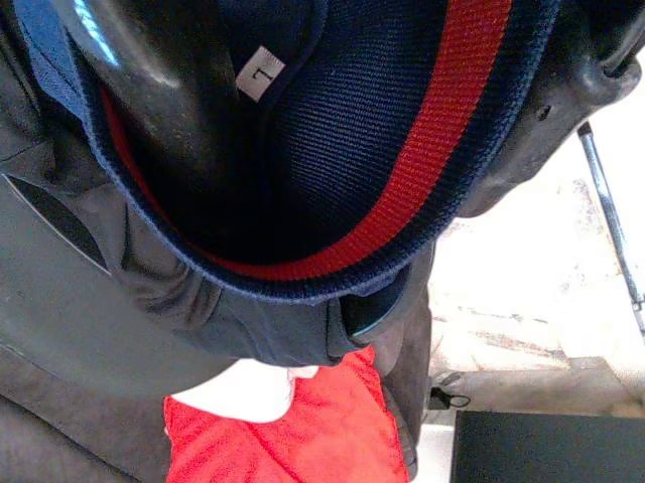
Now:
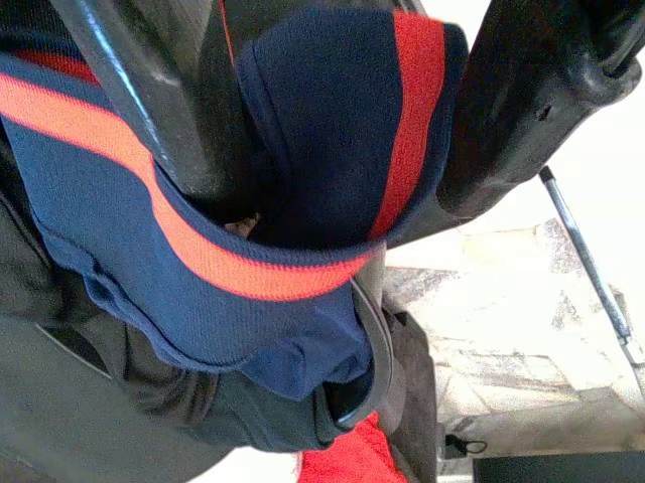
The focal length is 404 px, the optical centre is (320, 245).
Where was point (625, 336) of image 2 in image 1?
[639, 302]
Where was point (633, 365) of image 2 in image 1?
[642, 332]
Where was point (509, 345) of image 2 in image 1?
[509, 307]
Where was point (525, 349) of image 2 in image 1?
[525, 312]
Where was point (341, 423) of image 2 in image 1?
[355, 337]
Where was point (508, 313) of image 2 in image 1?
[515, 273]
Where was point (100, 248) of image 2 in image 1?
hidden
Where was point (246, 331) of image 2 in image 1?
moved
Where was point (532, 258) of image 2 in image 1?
[551, 218]
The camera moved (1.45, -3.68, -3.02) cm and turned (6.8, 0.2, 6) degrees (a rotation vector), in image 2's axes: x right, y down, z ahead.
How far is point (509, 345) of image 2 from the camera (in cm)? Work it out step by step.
In image 1: (509, 307)
Lens distortion: small
With the camera's turn undone = (509, 307) rotated by (-6.8, -0.2, -6) degrees = (520, 336)
Disparity in x = 520 - 509 = 11 px
Pixels from centre = 520 - 320 = 200 px
Depth = (focal length * move right - pixels from centre * move ahead) / disparity = (404 * 1.45 - 200 * (-3.02)) / 11 = (585.8 - (-604)) / 11 = 1189.8 / 11 = 108.2 cm
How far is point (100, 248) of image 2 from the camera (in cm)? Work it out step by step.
In image 1: hidden, so can't triangulate
Depth by eye ≈ 13.6 cm
